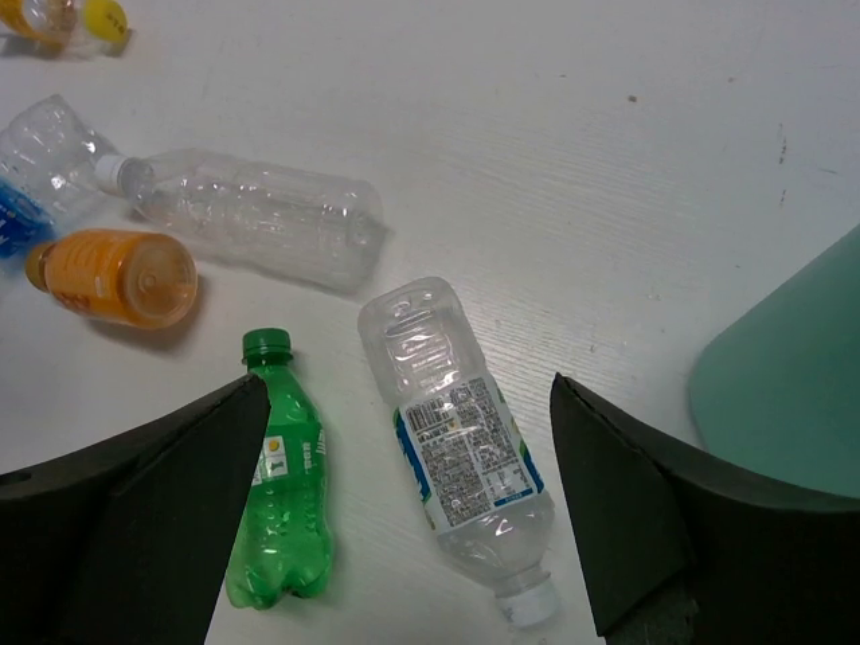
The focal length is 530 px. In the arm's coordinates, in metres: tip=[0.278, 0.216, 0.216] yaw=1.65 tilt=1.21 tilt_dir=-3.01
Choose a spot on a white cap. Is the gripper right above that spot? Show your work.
White cap: pixel (530, 608)
Going straight down, the gripper lands at: (450, 442)
Gap right in the picture ≈ 0.039 m
Gap up in the picture ≈ -0.082 m
Picture right, in the arm's axes = (cos(yaw), sin(yaw)) = (cos(1.65), sin(1.65)) = (-0.079, 0.997)
Picture up, in the arm's axes = (-sin(yaw), cos(yaw)) = (-0.997, -0.079)
Move = gap right · picture right + gap up · picture up = 0.039 · (-0.079, 0.997) + (-0.082) · (-0.997, -0.079) = (0.079, 0.045) m
Goal = tip + move = (0.278, 0.216) + (0.079, 0.045) = (0.357, 0.261) m
Length of the move = √(0.079² + 0.045²) = 0.091 m
Lined up (within 0.02 m)? 0.091 ≥ 0.02, so no
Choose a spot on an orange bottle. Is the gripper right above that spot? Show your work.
Orange bottle: pixel (132, 278)
Going straight down, the gripper lands at: (450, 442)
Gap right in the picture ≈ -0.197 m
Gap up in the picture ≈ 0.099 m
Picture right, in the arm's axes = (cos(yaw), sin(yaw)) = (cos(1.65), sin(1.65)) = (-0.079, 0.997)
Picture up, in the arm's axes = (-sin(yaw), cos(yaw)) = (-0.997, -0.079)
Move = gap right · picture right + gap up · picture up = -0.197 · (-0.079, 0.997) + 0.099 · (-0.997, -0.079) = (-0.083, -0.204) m
Goal = tip + move = (0.278, 0.216) + (-0.083, -0.204) = (0.195, 0.012) m
Length of the move = √((-0.083)² + (-0.204)²) = 0.220 m
Lined up (within 0.02 m)? 0.220 ≥ 0.02, so no
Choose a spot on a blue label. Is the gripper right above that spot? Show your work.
Blue label: pixel (24, 225)
Going straight down, the gripper lands at: (450, 442)
Gap right in the picture ≈ -0.324 m
Gap up in the picture ≈ 0.165 m
Picture right, in the arm's axes = (cos(yaw), sin(yaw)) = (cos(1.65), sin(1.65)) = (-0.079, 0.997)
Picture up, in the arm's axes = (-sin(yaw), cos(yaw)) = (-0.997, -0.079)
Move = gap right · picture right + gap up · picture up = -0.324 · (-0.079, 0.997) + 0.165 · (-0.997, -0.079) = (-0.139, -0.336) m
Goal = tip + move = (0.278, 0.216) + (-0.139, -0.336) = (0.139, -0.120) m
Length of the move = √((-0.139)² + (-0.336)²) = 0.364 m
Lined up (within 0.02 m)? 0.364 ≥ 0.02, so no
